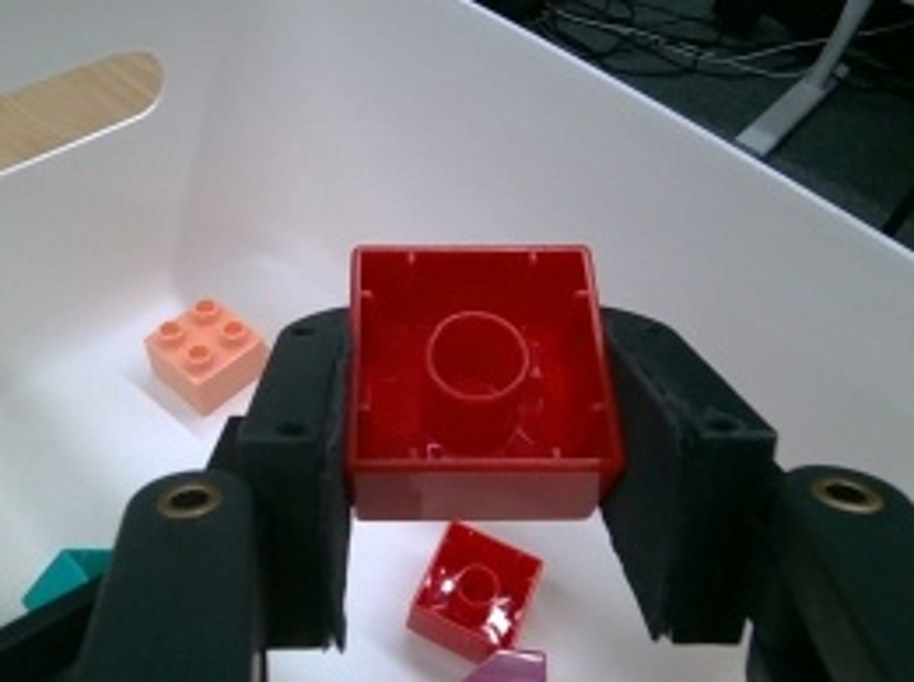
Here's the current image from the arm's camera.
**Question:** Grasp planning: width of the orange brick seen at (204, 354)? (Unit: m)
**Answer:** About 0.037 meters.

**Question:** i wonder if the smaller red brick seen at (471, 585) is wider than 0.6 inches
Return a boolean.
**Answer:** True

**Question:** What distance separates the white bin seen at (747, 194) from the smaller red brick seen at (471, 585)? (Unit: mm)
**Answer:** About 136 millimeters.

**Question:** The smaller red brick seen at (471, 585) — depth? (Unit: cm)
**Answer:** About 23.0 centimeters.

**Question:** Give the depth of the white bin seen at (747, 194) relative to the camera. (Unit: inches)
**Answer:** About 6.9 inches.

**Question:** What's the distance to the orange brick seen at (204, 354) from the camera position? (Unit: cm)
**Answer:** About 27.4 centimeters.

